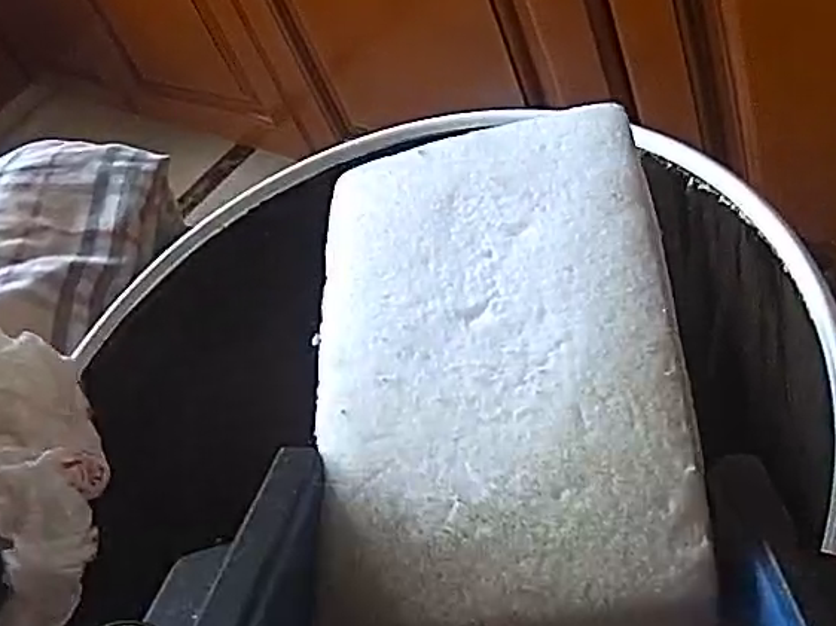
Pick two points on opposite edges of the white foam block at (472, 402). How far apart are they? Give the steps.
True span ≈ 4.9 cm
Endpoints: (315, 422), (686, 376)
Apparent span = √((686 - 315)² + (422 - 376)²) = 374 px
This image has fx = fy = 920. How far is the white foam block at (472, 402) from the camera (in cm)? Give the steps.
Distance from the camera = focal length · true span / apparent span = 920 · 4.9 / 374 = 12.1 cm
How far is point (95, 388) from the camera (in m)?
0.228
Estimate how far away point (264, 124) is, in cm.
107.8
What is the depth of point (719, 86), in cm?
61.3
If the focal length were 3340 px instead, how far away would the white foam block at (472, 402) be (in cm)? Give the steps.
Distance from the camera = focal length · true span / apparent span = 3340 · 4.9 / 374 = 43.8 cm
